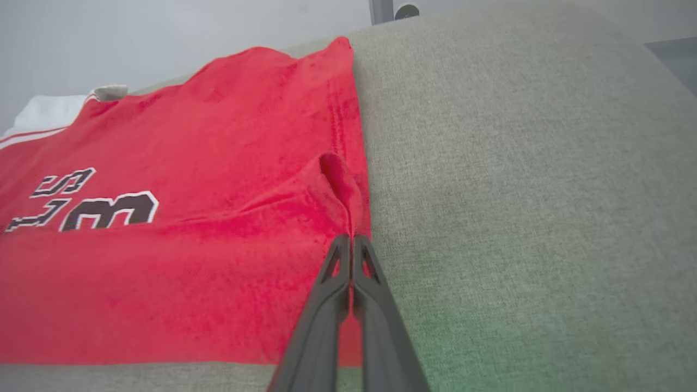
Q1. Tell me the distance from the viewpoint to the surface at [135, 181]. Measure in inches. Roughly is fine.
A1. ~8 in.

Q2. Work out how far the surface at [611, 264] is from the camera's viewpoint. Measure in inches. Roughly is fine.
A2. ~5 in.

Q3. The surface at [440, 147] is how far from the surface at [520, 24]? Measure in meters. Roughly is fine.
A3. ~0.16 m.

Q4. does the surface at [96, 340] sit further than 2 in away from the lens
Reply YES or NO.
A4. YES.

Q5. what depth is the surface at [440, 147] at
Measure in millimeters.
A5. ~167 mm.

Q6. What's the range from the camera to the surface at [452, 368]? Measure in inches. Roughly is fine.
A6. ~4 in.

